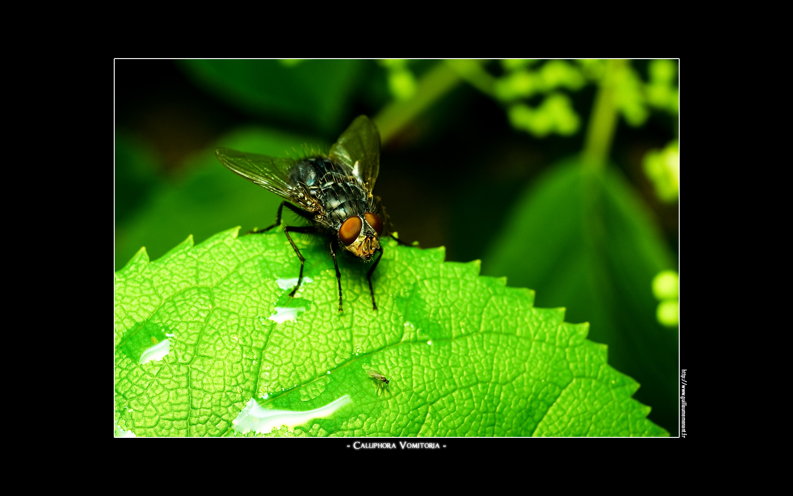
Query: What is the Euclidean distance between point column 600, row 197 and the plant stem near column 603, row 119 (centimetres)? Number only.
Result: 0.8
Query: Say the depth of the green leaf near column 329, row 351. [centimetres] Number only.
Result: 5.6
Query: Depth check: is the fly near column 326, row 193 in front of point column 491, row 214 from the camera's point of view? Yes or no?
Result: Yes.
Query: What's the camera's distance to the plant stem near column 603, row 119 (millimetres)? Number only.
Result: 79
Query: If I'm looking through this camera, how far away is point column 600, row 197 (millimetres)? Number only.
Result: 80
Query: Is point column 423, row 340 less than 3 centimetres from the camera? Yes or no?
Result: No.
